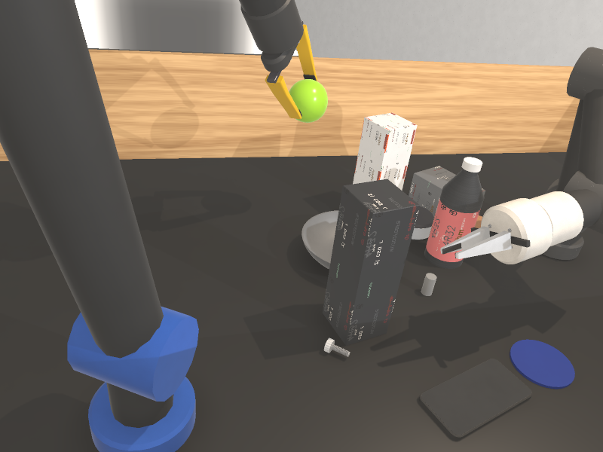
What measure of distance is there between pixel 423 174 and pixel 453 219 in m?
0.231

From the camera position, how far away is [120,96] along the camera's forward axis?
106.1 cm

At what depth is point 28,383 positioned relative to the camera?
605mm

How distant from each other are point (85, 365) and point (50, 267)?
368 millimetres

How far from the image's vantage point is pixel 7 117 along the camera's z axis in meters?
0.287

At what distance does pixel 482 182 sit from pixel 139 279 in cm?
97.9

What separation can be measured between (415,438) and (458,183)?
1.353 ft

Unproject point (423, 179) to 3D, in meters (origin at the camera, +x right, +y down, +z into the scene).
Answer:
(0.252, -0.096, 1.033)

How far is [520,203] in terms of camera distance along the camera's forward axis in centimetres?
65.2

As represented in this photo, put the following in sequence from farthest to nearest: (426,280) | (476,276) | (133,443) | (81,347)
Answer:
1. (476,276)
2. (426,280)
3. (133,443)
4. (81,347)

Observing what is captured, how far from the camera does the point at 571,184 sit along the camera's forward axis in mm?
718

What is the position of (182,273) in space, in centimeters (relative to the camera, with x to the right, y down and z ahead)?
(-19.3, 7.6, 80.8)

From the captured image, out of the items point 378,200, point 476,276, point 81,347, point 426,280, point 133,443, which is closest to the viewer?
point 81,347

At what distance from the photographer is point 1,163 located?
1051 millimetres

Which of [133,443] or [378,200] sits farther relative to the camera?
[378,200]

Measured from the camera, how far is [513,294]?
2.776ft

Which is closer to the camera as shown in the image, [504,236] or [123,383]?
[123,383]

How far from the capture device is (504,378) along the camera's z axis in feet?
2.215

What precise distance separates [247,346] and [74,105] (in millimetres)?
464

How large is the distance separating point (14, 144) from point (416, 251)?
0.741 m

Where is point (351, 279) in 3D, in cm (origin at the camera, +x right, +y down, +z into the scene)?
(6.6, 7.1, 66.1)

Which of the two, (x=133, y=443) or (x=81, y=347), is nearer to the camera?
(x=81, y=347)

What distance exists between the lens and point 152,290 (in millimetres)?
448
